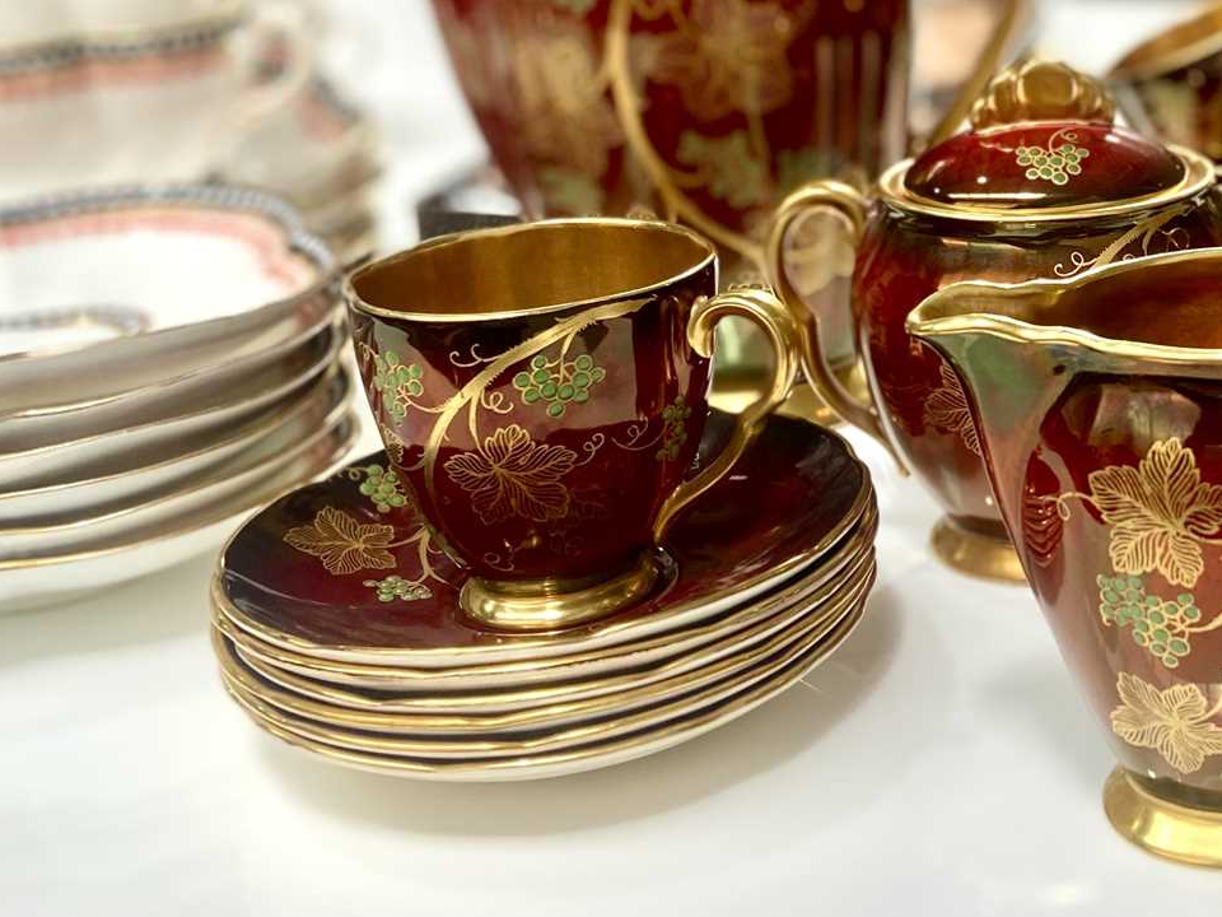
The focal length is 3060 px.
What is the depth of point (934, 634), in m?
0.68
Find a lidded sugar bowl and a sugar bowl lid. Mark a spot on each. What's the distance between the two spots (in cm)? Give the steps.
Lidded sugar bowl: pixel (1003, 231), depth ≈ 66.1 cm
Sugar bowl lid: pixel (1045, 158), depth ≈ 67.4 cm
Difference in the image plane ≈ 1.9 cm
Depth difference = 67.4 − 66.1 = 1.3 cm
Total distance = √(difference in the image plane² + depth difference²) = √(1.9² + 1.3²) = 2.3 cm
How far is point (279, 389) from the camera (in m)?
0.72
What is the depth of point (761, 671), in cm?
62.0
